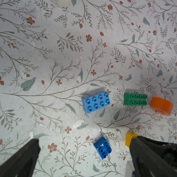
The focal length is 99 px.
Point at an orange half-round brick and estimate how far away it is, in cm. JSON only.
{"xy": [161, 105], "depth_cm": 29.2}
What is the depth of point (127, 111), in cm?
28.1
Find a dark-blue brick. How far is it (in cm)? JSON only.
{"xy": [102, 148], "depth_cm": 23.4}
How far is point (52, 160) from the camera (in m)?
0.215
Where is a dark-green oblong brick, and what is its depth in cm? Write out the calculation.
Pixel: (135, 99)
Edge pixels: (123, 99), (146, 100)
Size in pixels = sqrt((146 - 123)^2 + (100 - 99)^2) = 23 px
True size ≈ 6.6 cm
Distance from the camera = focal length * true size / size in pixels = 99 * 6.6 / 23 = 28.4 cm
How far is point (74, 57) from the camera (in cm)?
23.1
